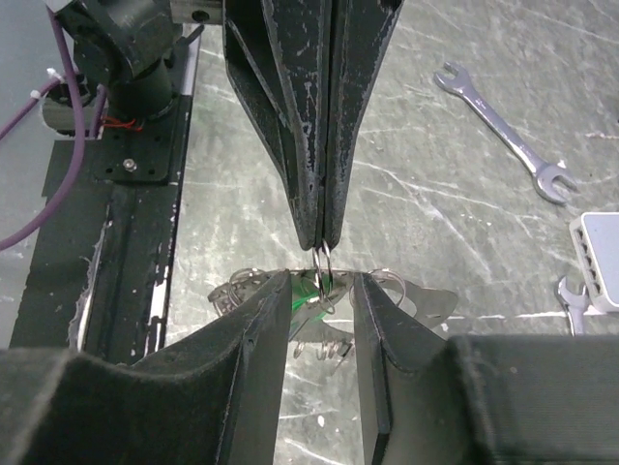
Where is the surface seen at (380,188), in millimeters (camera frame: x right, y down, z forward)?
(77, -48, 449)

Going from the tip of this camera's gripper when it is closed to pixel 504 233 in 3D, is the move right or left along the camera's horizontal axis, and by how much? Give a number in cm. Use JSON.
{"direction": "right", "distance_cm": 20.4}

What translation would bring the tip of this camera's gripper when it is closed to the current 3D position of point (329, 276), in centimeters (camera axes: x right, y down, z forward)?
(0.2, -0.2, 0.3)

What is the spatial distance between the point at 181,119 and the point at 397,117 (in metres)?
0.245

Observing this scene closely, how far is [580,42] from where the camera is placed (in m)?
0.573

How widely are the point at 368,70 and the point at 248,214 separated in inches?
12.69

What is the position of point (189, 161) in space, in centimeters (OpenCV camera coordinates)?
(-12.5, -7.5, 44.8)

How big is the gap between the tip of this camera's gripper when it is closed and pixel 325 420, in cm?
24.7

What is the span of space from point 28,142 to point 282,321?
1.419ft

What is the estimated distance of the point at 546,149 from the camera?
48.7cm

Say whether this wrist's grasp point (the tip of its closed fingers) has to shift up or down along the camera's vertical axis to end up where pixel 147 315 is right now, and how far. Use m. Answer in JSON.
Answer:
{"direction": "down", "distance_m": 0.055}

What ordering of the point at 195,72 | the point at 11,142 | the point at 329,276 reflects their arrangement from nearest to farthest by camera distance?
the point at 329,276 → the point at 11,142 → the point at 195,72

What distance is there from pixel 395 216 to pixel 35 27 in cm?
46.7

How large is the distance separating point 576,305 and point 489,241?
0.348ft

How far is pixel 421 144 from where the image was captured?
477 millimetres

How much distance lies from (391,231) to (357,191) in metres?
0.056

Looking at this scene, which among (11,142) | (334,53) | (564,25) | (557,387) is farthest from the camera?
(564,25)

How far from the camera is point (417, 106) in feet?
1.641

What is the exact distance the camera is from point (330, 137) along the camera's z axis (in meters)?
0.122

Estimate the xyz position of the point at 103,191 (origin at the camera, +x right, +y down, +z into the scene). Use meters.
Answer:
(-0.200, -0.040, 0.421)

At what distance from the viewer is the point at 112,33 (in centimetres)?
33.3

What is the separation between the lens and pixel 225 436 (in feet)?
0.219

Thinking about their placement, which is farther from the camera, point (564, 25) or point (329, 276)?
point (564, 25)

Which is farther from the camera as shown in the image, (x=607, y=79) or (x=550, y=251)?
(x=607, y=79)

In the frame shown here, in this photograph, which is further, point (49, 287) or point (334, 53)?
point (49, 287)

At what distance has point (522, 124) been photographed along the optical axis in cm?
50.1

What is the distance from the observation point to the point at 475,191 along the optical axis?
0.456 meters
